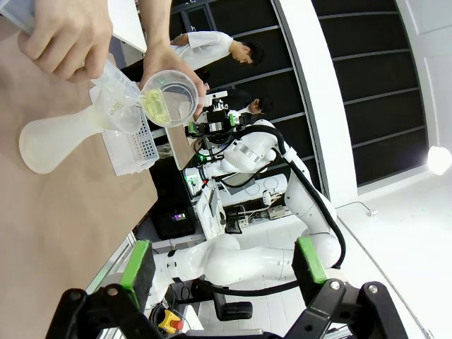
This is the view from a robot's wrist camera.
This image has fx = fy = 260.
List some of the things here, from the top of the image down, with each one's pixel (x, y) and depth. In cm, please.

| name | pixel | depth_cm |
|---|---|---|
| white plastic bottle | [44, 144] | 36.4 |
| white plastic basket | [134, 153] | 71.4 |

